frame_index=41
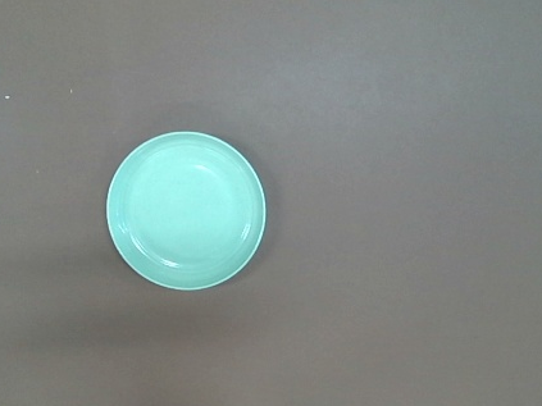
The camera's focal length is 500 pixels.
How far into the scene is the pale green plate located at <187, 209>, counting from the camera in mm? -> 632 millimetres
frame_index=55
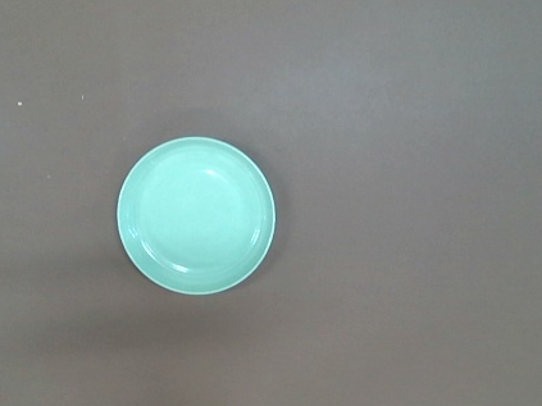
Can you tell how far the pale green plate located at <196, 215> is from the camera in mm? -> 637 millimetres
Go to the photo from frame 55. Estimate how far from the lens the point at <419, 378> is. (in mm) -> 672 millimetres
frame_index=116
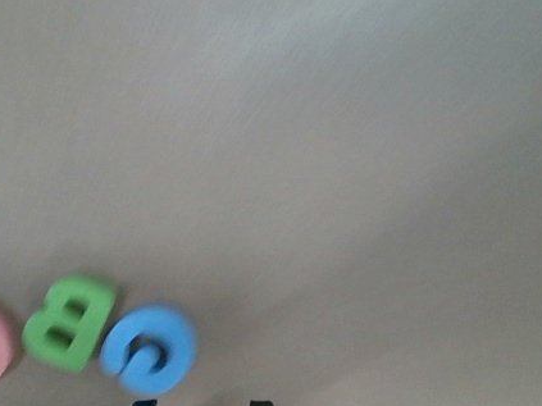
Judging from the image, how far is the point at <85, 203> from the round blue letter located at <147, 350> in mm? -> 58 millimetres
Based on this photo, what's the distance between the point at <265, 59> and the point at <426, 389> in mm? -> 145 millimetres
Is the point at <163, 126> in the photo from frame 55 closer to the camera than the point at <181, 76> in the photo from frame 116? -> no
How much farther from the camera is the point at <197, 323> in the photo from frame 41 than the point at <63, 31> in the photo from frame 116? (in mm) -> 480 millimetres
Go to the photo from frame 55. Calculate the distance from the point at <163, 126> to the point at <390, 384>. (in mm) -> 459 millimetres
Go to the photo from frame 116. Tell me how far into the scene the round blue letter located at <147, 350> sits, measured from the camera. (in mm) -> 173 millimetres
